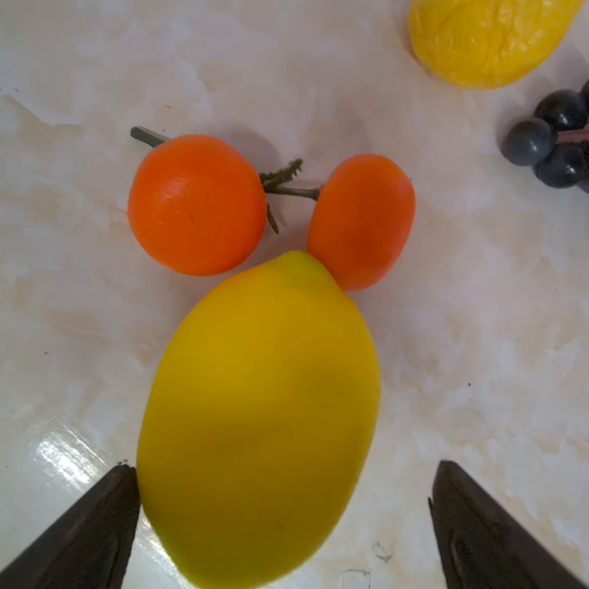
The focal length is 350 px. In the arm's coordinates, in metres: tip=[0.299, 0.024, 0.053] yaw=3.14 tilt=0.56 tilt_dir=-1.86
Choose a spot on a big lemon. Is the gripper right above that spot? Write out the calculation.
Big lemon: pixel (483, 30)
Going straight down, the gripper lands at: (261, 433)
Offset right in the image ~ 0.072 m
Offset up in the image ~ 0.132 m
Image right, in the arm's axes = (cos(yaw), sin(yaw)) = (cos(3.14), sin(3.14)) = (-1.000, 0.002)
Image up, in the arm's axes = (-sin(yaw), cos(yaw)) = (-0.002, -1.000)
Move = offset right * image right + offset up * image up = 0.072 * (-1.000, 0.002) + 0.132 * (-0.002, -1.000) = (-0.072, -0.132) m
Target = tip + move = (0.299, 0.024) + (-0.072, -0.132) = (0.227, -0.108) m
Length of the move = sqrt((-0.072)**2 + (-0.132)**2) = 0.150 m
Lined up (within 0.02 m)? 0.150 >= 0.02, so no
